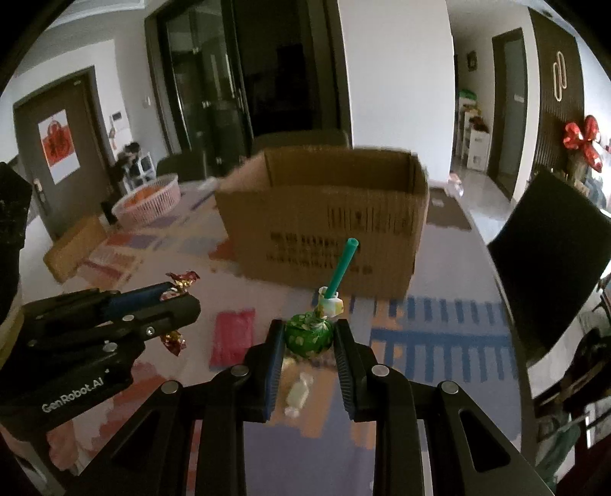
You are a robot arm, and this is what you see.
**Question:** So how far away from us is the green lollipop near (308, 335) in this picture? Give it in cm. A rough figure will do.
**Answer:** Approximately 11 cm.

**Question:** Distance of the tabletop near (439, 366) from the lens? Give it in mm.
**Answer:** 210 mm.

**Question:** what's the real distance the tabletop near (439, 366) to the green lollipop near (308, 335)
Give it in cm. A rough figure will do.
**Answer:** I get 19 cm.

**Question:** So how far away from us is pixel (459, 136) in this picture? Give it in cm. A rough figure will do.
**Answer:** The depth is 276 cm.

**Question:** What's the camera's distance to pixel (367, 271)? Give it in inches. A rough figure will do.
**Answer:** 10 in.

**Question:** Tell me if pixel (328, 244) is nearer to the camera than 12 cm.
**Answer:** no

